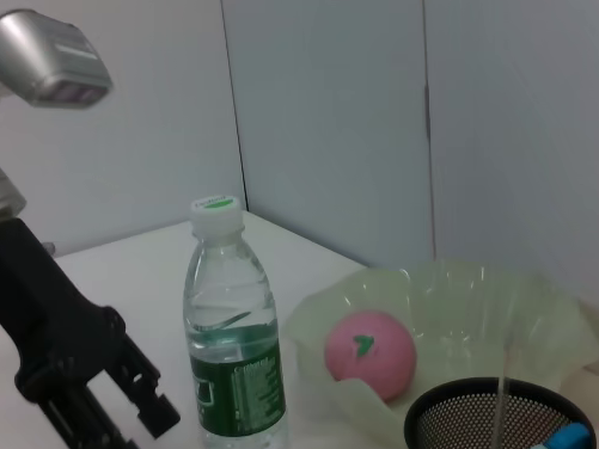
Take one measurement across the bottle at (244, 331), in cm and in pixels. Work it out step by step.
Real span ≈ 5.6 cm
Edge pixels: (188, 340), (277, 327)
Span in the image = √((277 - 188)² + (340 - 327)²) = 90 px
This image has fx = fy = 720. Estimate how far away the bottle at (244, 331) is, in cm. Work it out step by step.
Distance = focal length × real span / span in the image = 720 × 5.6 / 90 = 44.8 cm
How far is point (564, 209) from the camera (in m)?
0.524
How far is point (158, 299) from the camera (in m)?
0.744
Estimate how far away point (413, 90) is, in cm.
63.7
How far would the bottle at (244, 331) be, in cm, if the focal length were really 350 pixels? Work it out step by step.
Distance = focal length × real span / span in the image = 350 × 5.6 / 90 = 21.8 cm
